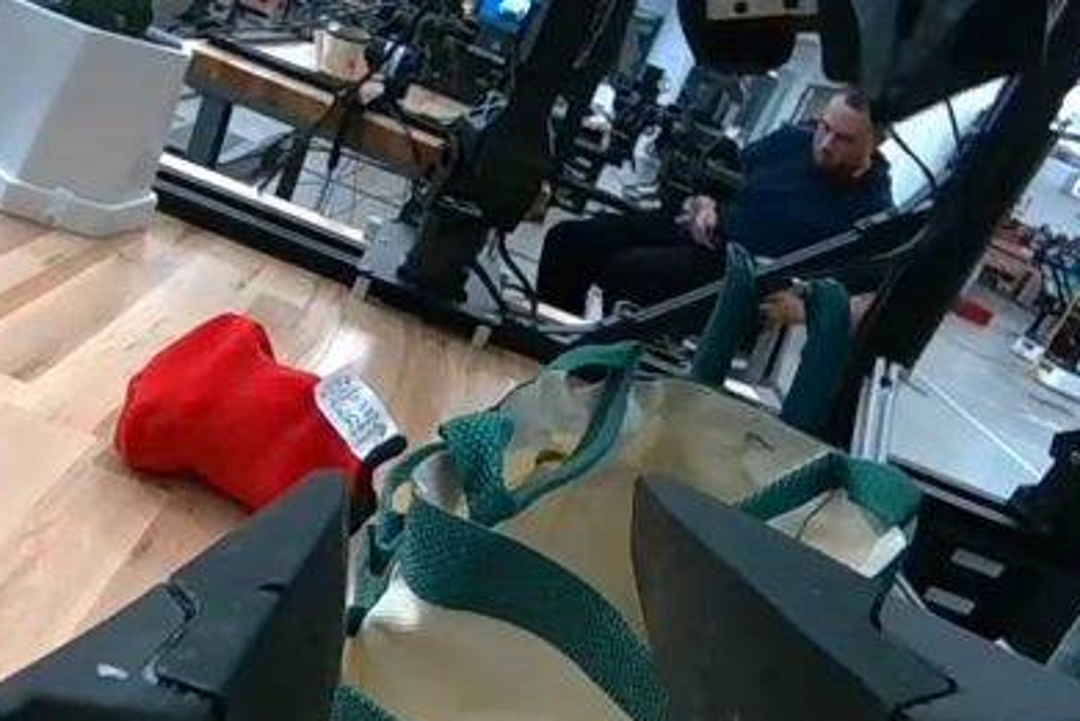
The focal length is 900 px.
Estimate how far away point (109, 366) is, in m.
0.491
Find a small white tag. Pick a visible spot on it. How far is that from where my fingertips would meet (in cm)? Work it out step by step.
Where the fingertips would meet: pixel (494, 529), depth: about 11.0 cm
Small white tag: pixel (346, 401), depth: about 39.0 cm
Forward = object depth - fingertip depth = 39.0 - 11.0 = 28.0 cm
Right of the fingertips: about -3.8 cm
Down from the fingertips: about -0.6 cm
Total distance = sqrt(forward^2 + right^2 + down^2) = sqrt(28.0^2 + (-3.8)^2 + (-0.6)^2) = 28.3 cm
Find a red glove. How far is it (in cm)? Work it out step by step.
Location: (225, 421)
Edge pixels: (136, 468), (320, 379)
Size in pixels = sqrt((320 - 136)^2 + (468 - 379)^2) = 204 px
Actual size: about 9.2 cm
Distance from the camera = focal length * actual size / size in pixels = 900 * 9.2 / 204 = 40.6 cm
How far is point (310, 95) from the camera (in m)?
1.765
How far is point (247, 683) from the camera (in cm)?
6.4
